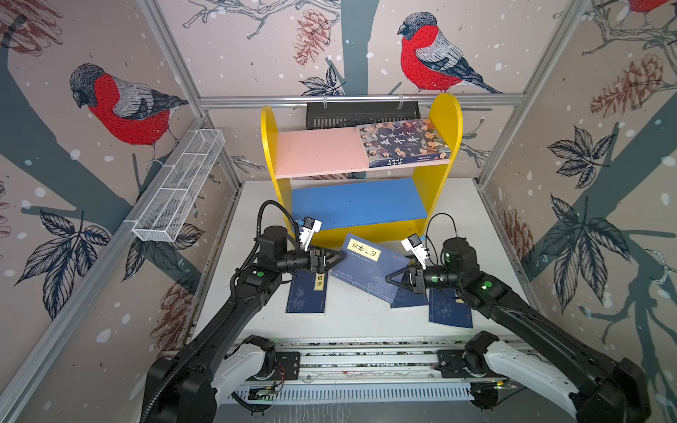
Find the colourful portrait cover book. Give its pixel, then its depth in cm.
(408, 141), 73.4 cm
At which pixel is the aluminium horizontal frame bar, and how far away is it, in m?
(210, 101), 0.926 m
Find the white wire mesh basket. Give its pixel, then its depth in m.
(164, 216), 0.715 m
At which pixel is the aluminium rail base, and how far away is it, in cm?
(361, 369), 74.6 cm
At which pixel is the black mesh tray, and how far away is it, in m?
(336, 115), 0.962 m
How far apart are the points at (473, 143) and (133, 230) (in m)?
1.218
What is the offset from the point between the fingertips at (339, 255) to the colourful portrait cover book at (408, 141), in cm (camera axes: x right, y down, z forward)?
19.8, -32.5, -0.2
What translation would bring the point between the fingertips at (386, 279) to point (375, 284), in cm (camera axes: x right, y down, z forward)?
-3.1, 1.1, -0.6
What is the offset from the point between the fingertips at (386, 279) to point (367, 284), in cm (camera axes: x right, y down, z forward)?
-5.3, 1.5, 0.1
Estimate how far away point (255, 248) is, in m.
0.611
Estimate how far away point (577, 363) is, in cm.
42.7
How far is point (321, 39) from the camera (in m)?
0.824
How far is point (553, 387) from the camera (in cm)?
49.0
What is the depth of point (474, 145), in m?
1.123
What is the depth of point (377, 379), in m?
0.730
